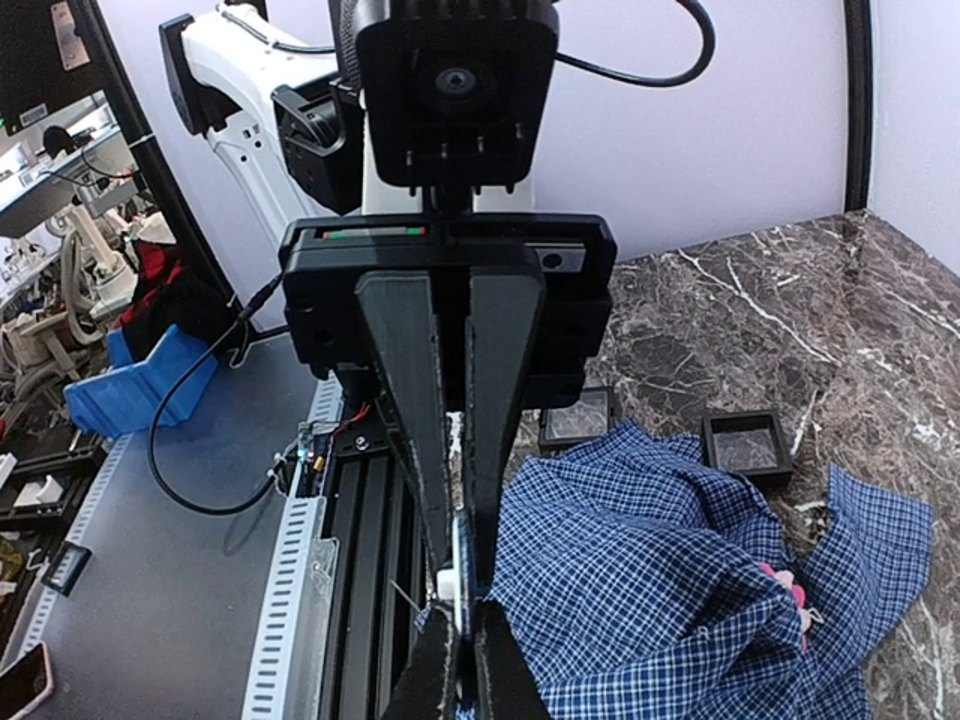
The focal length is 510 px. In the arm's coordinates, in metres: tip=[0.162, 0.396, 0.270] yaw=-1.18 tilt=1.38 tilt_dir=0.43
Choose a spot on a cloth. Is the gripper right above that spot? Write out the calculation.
Cloth: at (645, 608)
Where the gripper would land: (468, 621)
Offset right in the picture ≈ 0.055 m
Offset up in the picture ≈ 0.060 m
Picture right, in the arm's axes = (cos(yaw), sin(yaw)) = (cos(-1.18), sin(-1.18)) = (0.381, -0.925)
Picture up, in the arm's axes = (-sin(yaw), cos(yaw)) = (0.925, 0.381)
Move = offset right × picture right + offset up × picture up = 0.055 × (0.381, -0.925) + 0.060 × (0.925, 0.381) = (0.076, -0.028) m
Target = tip + move = (0.162, 0.396) + (0.076, -0.028) = (0.238, 0.368) m
Length of the move = √(0.076² + (-0.028)²) = 0.081 m
Lined up (within 0.02 m)? 0.081 ≥ 0.02, so no
